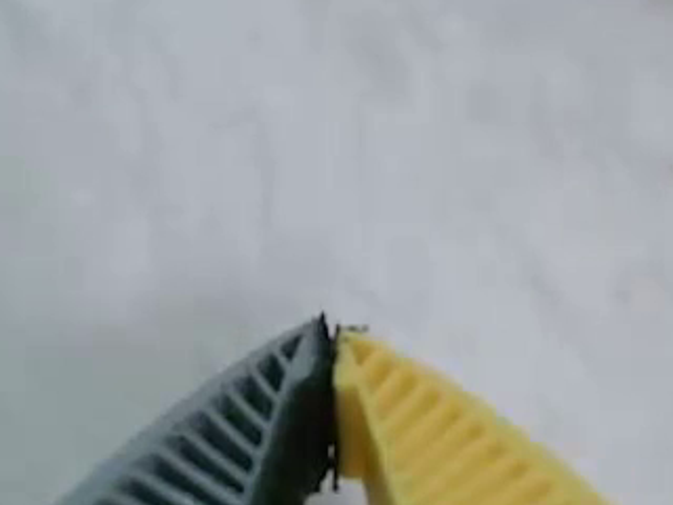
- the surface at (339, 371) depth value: 0.119 metres
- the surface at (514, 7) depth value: 0.149 metres
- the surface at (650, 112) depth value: 0.143 metres
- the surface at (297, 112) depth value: 0.154 metres
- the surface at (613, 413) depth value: 0.138 metres
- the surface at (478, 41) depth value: 0.150 metres
